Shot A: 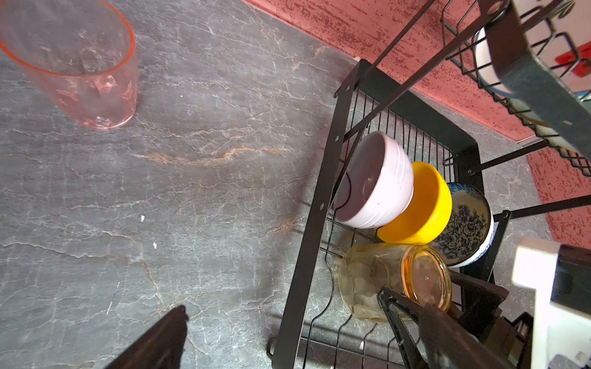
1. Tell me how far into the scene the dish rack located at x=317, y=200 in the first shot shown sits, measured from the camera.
28.4 cm
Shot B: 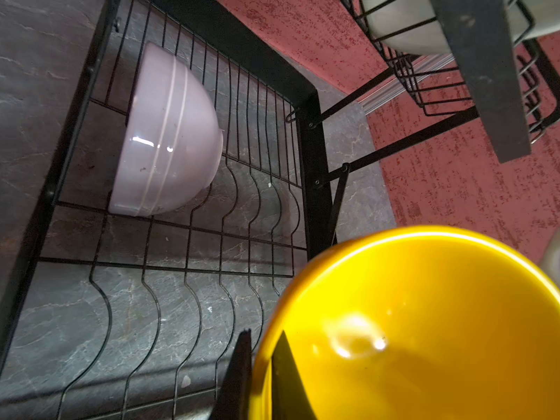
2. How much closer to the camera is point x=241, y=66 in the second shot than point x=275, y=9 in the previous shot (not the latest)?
10.6 cm
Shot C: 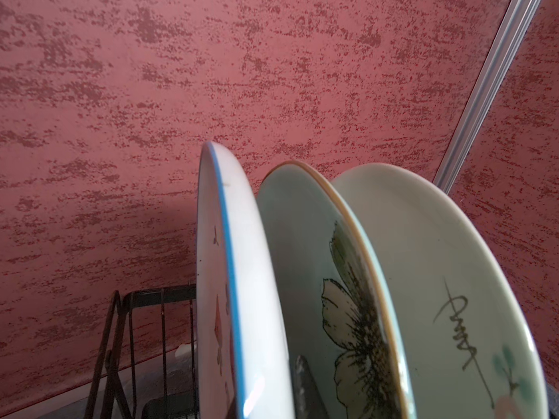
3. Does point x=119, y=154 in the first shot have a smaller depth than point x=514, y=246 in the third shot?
yep
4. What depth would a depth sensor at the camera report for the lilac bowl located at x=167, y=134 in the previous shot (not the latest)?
12.7 cm
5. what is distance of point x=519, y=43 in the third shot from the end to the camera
12.8 cm
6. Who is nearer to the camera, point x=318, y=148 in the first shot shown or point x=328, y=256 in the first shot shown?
point x=328, y=256 in the first shot shown
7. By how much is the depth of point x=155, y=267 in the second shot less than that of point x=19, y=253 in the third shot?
8.0 cm
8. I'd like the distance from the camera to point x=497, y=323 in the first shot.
18.9 cm
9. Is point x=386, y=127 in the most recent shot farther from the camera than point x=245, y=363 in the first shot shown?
yep
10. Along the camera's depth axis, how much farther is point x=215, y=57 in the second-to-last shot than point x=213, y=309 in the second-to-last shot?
7.2 cm
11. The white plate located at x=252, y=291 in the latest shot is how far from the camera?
7.4 cm
